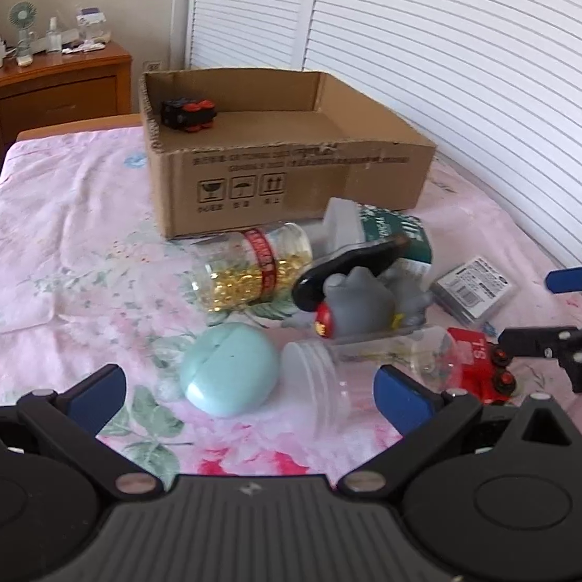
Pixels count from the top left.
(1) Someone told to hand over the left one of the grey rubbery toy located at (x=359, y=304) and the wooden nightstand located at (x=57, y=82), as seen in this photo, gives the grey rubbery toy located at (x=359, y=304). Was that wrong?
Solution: Yes
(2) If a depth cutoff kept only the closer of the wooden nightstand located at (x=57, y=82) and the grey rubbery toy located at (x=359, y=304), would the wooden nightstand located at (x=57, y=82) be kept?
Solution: No
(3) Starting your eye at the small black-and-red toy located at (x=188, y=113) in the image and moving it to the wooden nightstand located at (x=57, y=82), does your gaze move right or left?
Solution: Left
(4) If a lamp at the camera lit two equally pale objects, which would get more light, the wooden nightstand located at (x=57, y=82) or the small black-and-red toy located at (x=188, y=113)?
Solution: The small black-and-red toy
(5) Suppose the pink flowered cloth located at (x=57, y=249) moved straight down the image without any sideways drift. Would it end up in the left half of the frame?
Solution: Yes
